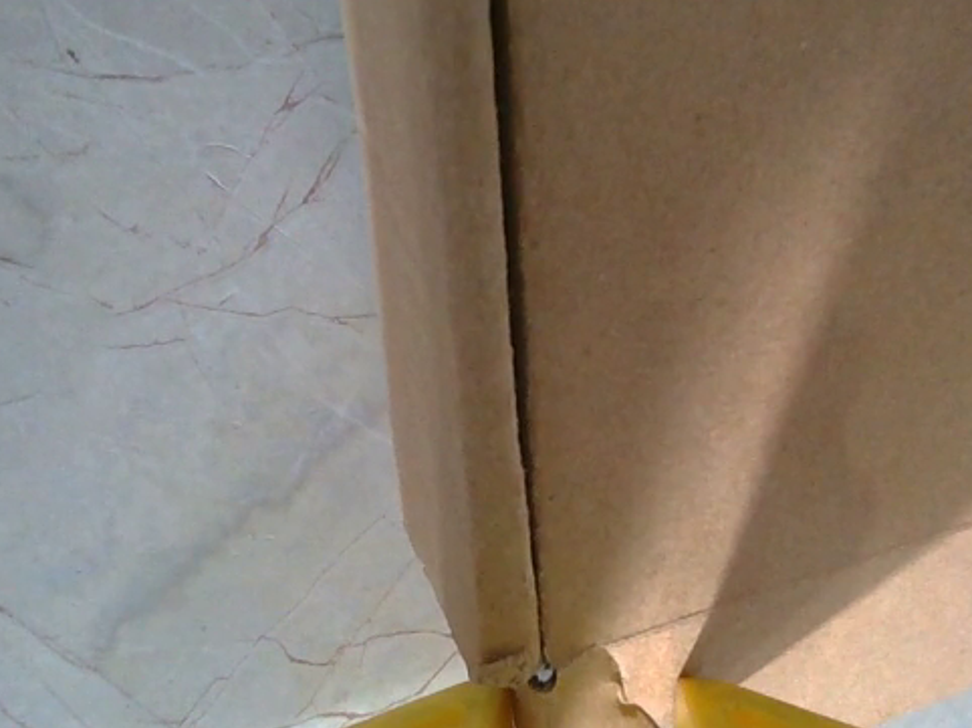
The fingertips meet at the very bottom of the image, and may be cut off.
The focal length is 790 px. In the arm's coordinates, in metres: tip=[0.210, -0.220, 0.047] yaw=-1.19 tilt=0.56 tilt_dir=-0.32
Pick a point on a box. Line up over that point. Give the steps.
Box: at (799, 240)
Where the gripper would land: (592, 723)
Error right in the image: about 0.007 m
Error up in the image: about 0.052 m
Image right, in the arm's axes = (cos(yaw), sin(yaw)) = (cos(-1.19), sin(-1.19)) = (0.372, -0.928)
Image up, in the arm's axes = (-sin(yaw), cos(yaw)) = (0.928, 0.372)
Move = error right * image right + error up * image up = 0.007 * (0.372, -0.928) + 0.052 * (0.928, 0.372) = (0.051, 0.013) m
Goal = tip + move = (0.210, -0.220) + (0.051, 0.013) = (0.261, -0.207) m
Distance to move = sqrt(0.051^2 + 0.013^2) = 0.053 m
Lined up already (within 0.02 m)? 0.053 >= 0.02, so no
